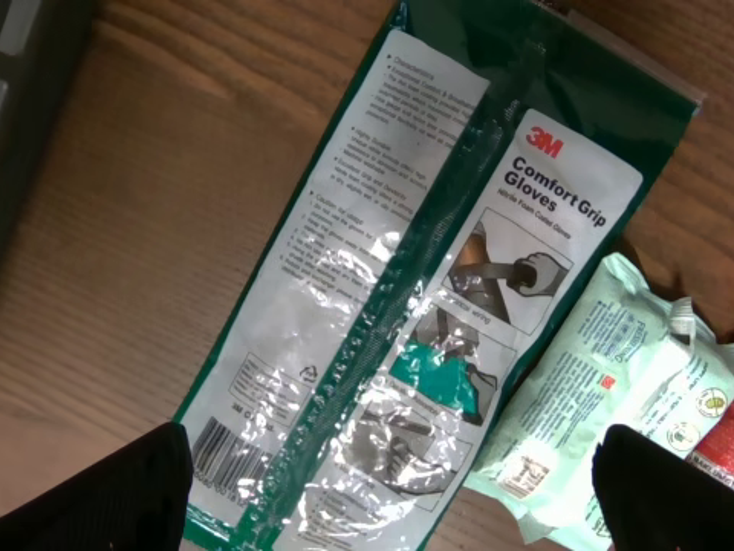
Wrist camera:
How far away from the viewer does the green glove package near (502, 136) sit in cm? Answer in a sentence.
The camera depth at the green glove package near (502, 136) is 21.1 centimeters.

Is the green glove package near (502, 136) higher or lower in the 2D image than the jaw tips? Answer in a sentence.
In the 2D image, the green glove package near (502, 136) appears higher than the jaw tips.

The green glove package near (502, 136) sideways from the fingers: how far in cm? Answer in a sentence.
The lateral move that lines the hand up with the green glove package near (502, 136) is 4.9 centimeters to the right.

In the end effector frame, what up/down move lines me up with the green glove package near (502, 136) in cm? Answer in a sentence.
In the end effector frame, the vertical misalignment between the approach axis and the green glove package near (502, 136) is 3.2 centimeters up.

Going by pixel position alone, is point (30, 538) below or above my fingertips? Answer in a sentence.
In the image, point (30, 538) is below the fingertips.

